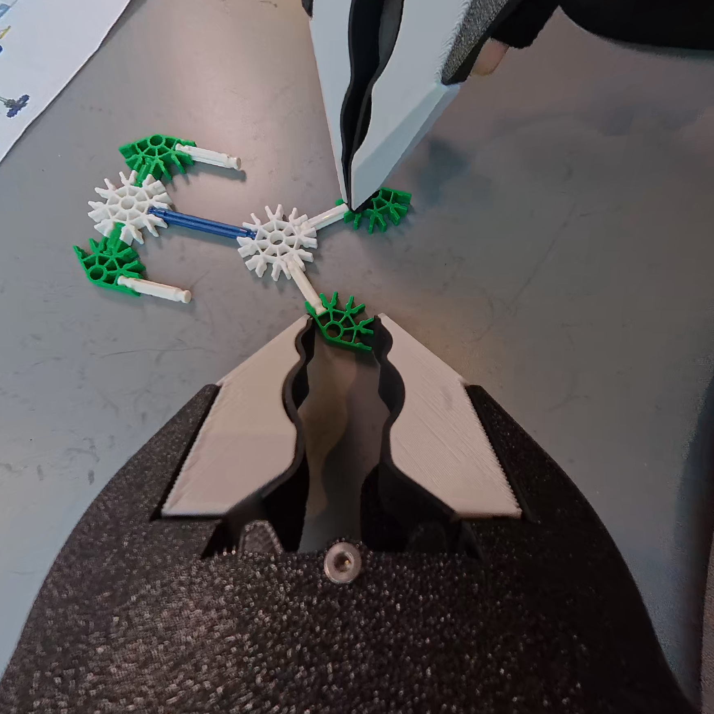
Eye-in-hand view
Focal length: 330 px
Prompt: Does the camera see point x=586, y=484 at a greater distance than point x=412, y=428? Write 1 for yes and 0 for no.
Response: 1

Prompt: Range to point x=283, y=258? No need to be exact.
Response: About 6 inches

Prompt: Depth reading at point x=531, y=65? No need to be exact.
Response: About 8 inches

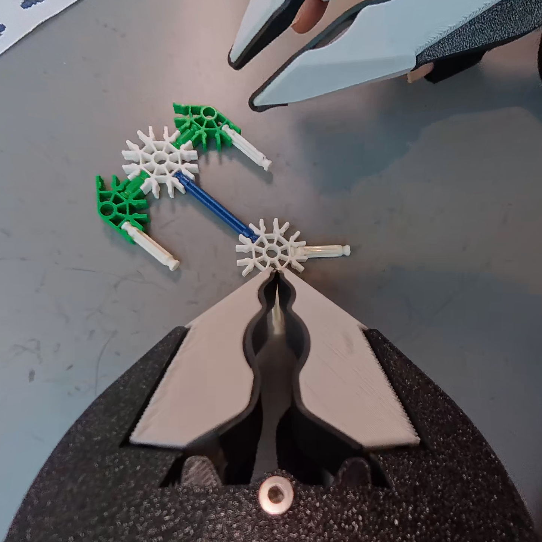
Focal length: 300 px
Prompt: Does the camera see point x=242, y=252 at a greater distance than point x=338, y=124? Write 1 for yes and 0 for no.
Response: 0

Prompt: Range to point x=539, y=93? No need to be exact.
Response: About 9 inches

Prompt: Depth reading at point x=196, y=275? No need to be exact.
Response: About 6 inches

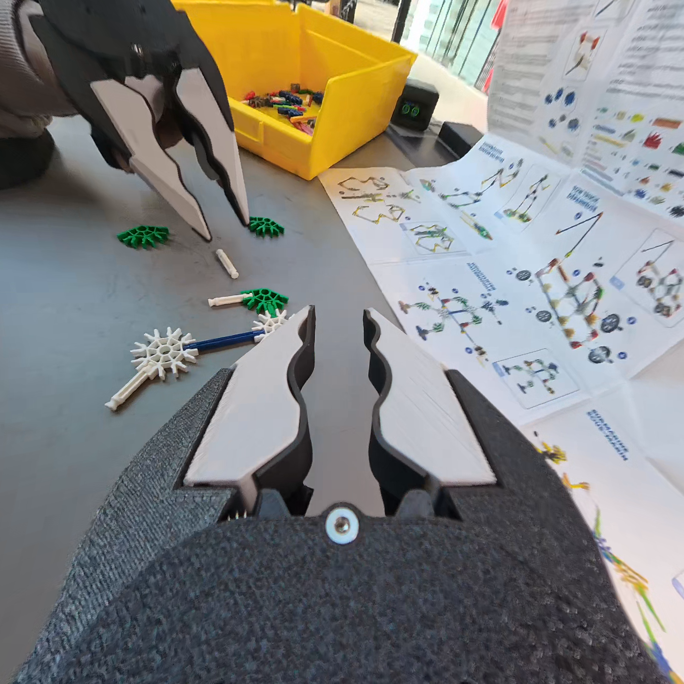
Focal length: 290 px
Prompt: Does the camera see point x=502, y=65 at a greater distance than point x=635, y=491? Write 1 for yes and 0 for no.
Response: 1

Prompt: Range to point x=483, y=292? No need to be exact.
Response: About 12 inches

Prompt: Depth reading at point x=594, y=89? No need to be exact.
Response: About 10 inches

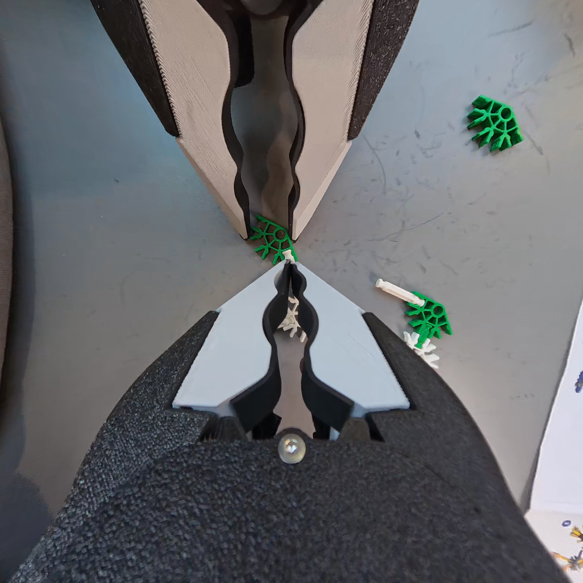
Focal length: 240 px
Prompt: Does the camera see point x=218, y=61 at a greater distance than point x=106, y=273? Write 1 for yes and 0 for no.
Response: 0

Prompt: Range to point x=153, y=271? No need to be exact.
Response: About 6 inches

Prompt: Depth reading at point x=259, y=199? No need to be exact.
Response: About 6 inches

